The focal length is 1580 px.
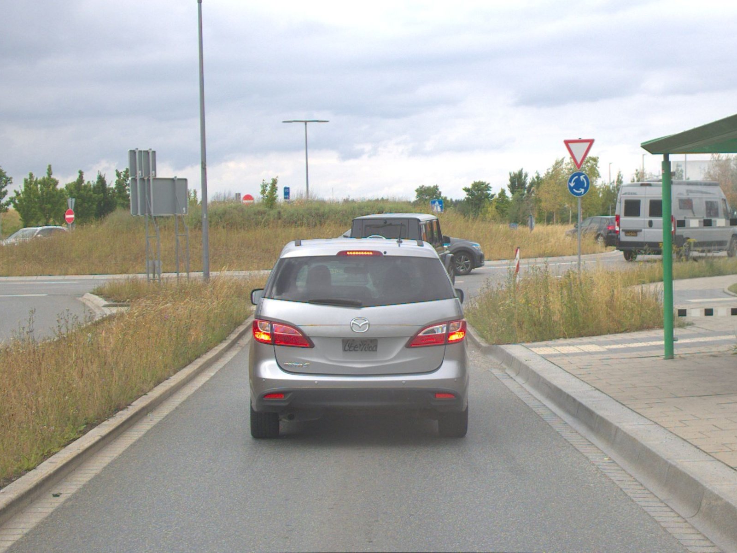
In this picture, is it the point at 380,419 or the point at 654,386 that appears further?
the point at 654,386

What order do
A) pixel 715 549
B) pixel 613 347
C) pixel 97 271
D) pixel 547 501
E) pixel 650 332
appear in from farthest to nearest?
pixel 97 271 → pixel 650 332 → pixel 613 347 → pixel 547 501 → pixel 715 549

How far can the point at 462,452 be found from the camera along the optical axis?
11793 millimetres

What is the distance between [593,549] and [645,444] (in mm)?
3119

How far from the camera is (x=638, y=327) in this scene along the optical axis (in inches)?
908

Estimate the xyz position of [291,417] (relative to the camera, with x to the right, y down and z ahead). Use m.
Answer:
(-0.57, 1.05, 11.85)

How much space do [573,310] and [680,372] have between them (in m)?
6.88

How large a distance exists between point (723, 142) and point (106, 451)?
677cm

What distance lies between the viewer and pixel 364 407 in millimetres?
11733

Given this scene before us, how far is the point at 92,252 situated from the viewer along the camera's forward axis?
52129 mm

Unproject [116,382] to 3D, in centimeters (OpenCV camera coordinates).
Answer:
(-225, 94, 1414)

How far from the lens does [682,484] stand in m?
9.61

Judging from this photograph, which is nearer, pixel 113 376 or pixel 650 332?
pixel 113 376

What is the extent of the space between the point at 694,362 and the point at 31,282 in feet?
103

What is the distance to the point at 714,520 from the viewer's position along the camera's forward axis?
344 inches

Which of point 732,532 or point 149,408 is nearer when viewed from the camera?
point 732,532

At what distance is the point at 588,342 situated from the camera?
2165 cm

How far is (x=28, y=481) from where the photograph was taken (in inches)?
384

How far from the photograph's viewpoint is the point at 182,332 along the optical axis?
849 inches

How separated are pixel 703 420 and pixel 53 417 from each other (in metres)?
4.93

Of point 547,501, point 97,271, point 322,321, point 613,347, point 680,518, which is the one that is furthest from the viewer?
point 97,271

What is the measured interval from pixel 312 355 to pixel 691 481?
3436 mm

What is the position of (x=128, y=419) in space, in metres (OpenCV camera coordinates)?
(-2.01, 1.19, 13.24)
